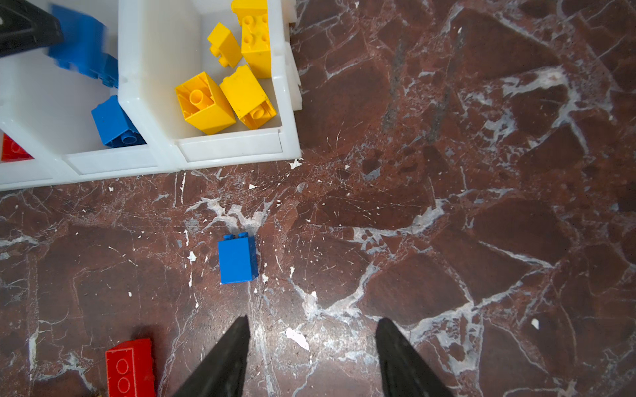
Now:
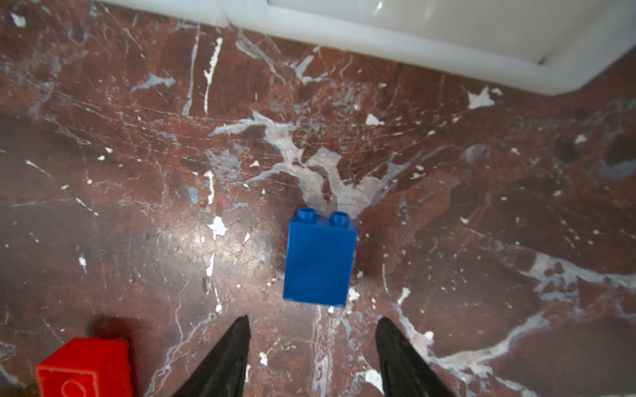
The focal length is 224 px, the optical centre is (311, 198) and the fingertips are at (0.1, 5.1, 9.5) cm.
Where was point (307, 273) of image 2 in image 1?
[229, 265]
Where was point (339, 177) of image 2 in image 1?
[243, 216]
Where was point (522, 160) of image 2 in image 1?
[324, 184]
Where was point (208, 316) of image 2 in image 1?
[192, 312]
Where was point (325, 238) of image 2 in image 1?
[234, 244]
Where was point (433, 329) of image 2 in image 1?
[315, 289]
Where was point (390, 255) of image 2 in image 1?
[278, 249]
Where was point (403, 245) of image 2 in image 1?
[282, 242]
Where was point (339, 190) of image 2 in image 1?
[244, 222]
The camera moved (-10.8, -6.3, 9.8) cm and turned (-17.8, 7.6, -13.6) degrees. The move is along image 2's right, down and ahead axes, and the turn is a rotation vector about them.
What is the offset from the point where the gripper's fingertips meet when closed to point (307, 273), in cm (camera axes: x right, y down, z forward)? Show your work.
Match in image 1: (229, 265)
Lens distortion: small
Without the rotation = (229, 265) rotated by (17.8, -7.6, 13.6) degrees = (191, 171)
Disparity in x = 191 - 307 = -116 px
Pixels from centre = 191 - 311 = -120 px
Depth = (focal length * move right - pixels from centre * move ahead) / disparity = (224 * (-10.8) - (-120) * 9.8) / (-116) = (-2419.2 - (-1176)) / (-116) = -1243.2 / (-116) = 10.7 cm
Right of the camera ~ -0.2 cm
Down from the camera ~ 3.3 cm
Offset = (right, down, depth) - fingertips = (-0.2, 3.3, 10.7) - (0.1, 5.1, 9.5) = (-0.3, -1.8, 1.2) cm
Would the fingertips close on that exact spot? no
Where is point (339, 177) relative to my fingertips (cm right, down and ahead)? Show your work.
Match in image 1: (243, 216)
Lens distortion: small
Without the rotation = (243, 216) rotated by (17.8, -7.6, 13.6) degrees = (212, 123)
Disparity in x = 212 - 339 = -127 px
Pixels from centre = 212 - 311 = -99 px
Depth = (focal length * move right - pixels from centre * move ahead) / disparity = (224 * (-10.8) - (-99) * 9.8) / (-127) = (-2419.2 - (-970.2)) / (-127) = -1449 / (-127) = 11.4 cm
Right of the camera = (x - centre x) * depth / focal length = (339 - 311) * 11.4 / 224 = 1.4 cm
Down from the camera = (y - centre y) * depth / focal length = (177 - 198) * 11.4 / 224 = -1.1 cm
Offset = (right, down, depth) - fingertips = (1.4, -1.1, 11.4) - (0.1, 5.1, 9.5) = (1.3, -6.2, 1.9) cm
Would the fingertips close on that exact spot? no
